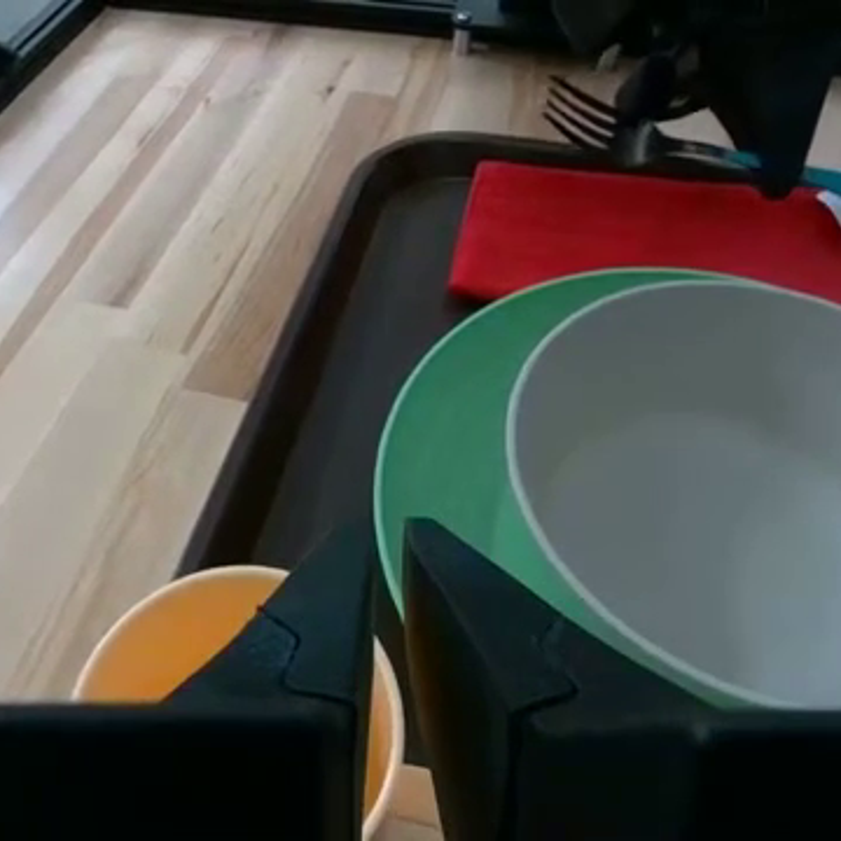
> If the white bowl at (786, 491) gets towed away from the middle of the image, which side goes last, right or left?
Left.
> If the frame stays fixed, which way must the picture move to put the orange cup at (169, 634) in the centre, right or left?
Right.
